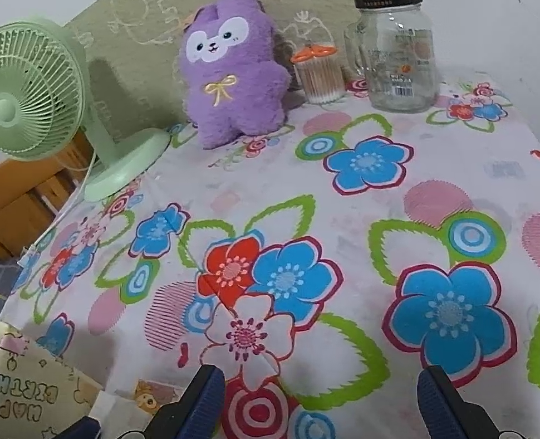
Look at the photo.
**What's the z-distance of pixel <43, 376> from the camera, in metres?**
0.180

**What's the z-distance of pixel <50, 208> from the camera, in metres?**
0.838

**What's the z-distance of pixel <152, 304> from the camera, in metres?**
0.272

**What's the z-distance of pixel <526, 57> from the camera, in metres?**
0.371

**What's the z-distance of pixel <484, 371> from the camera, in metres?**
0.143

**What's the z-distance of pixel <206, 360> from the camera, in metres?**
0.213

